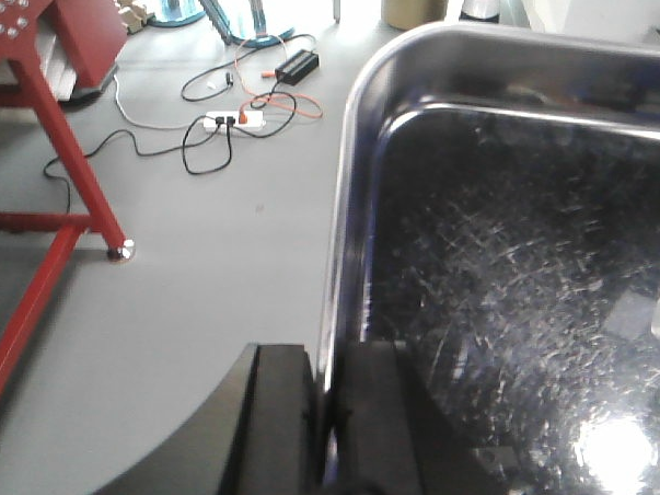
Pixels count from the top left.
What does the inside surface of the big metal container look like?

It is dark and shiny, with many small pale specks and smudges and a bright glare spot.

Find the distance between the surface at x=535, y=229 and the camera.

~21.1 cm

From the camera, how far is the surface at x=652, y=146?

~22.0 cm

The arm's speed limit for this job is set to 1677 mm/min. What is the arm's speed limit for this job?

The arm's speed limit is 1677 mm/min.

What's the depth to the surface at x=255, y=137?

~187.6 cm

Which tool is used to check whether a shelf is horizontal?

A spirit level

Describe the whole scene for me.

A large shiny metal container with a rounded rim fills the right side, with the dark gripper fingers at its edge. Behind it is a grey floor with a tangle of black, white and orange cables around a white power strip. A red metal frame stands on the left.

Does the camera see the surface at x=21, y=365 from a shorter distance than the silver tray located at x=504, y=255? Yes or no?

No

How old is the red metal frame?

I can't tell its age from the photo.

